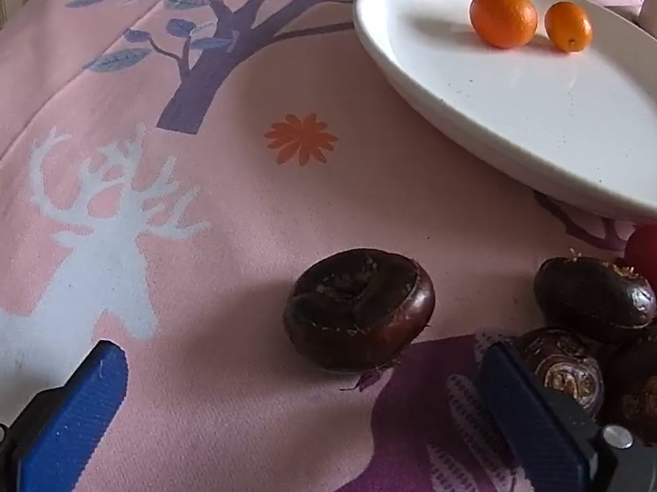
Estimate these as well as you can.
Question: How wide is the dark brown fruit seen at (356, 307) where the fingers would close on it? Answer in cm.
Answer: 4.0 centimetres

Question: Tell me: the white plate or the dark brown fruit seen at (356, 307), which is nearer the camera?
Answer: the dark brown fruit

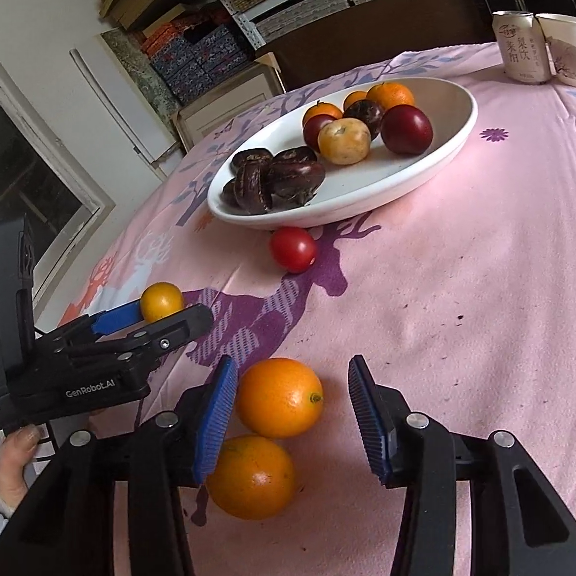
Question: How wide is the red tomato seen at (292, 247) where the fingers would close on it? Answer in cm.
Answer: 3.1 centimetres

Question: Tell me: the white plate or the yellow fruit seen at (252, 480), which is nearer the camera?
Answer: the yellow fruit

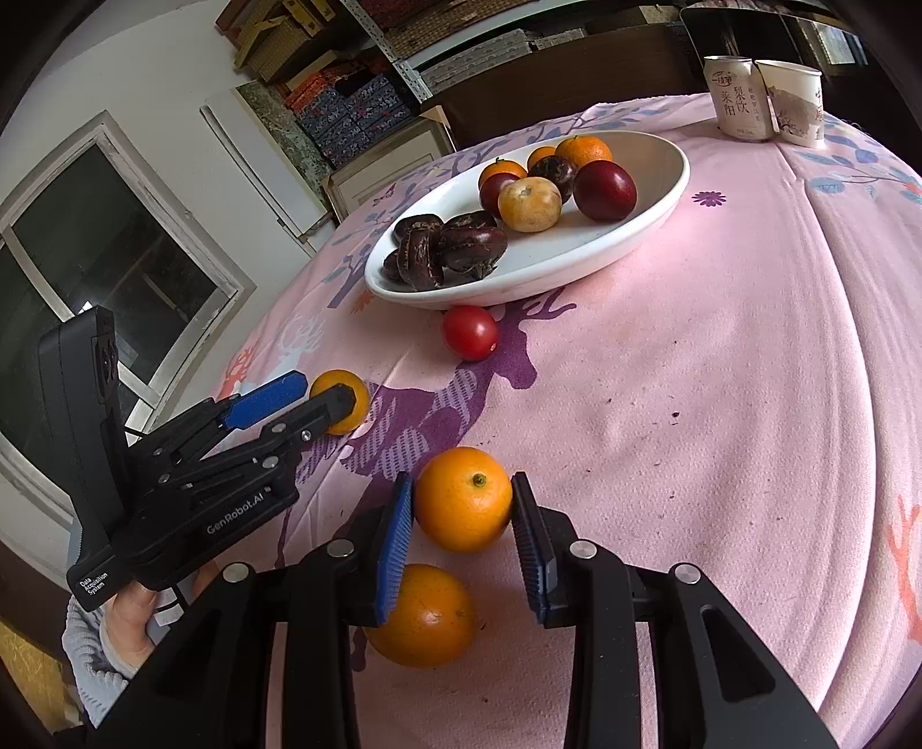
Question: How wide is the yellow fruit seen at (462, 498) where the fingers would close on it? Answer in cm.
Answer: 3.1 centimetres

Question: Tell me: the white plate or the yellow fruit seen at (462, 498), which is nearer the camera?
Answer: the yellow fruit

